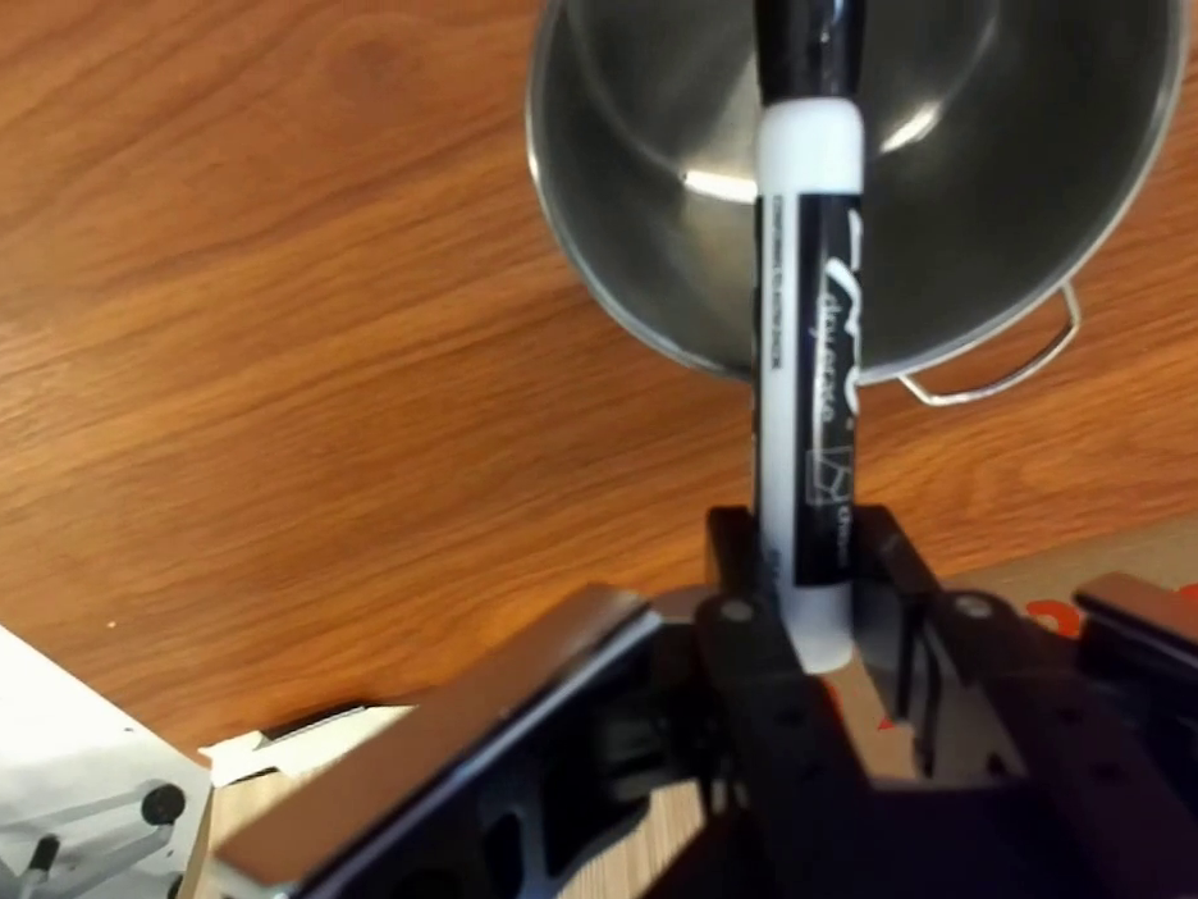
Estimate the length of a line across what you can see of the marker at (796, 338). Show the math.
True span ≈ 1.6 cm
Endpoints: (758, 338), (860, 338)
Span in pixels = 860 − 758 = 102 px
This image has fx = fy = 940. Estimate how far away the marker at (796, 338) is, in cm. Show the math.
Distance from the camera = focal length × true span ÷ span in pixels = 940 × 1.6 ÷ 102 = 14.7 cm
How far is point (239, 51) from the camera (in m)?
0.19
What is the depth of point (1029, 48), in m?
0.17
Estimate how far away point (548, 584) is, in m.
0.31
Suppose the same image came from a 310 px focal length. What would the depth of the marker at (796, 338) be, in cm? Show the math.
Distance from the camera = focal length × true span ÷ span in pixels = 310 × 1.6 ÷ 102 = 4.9 cm
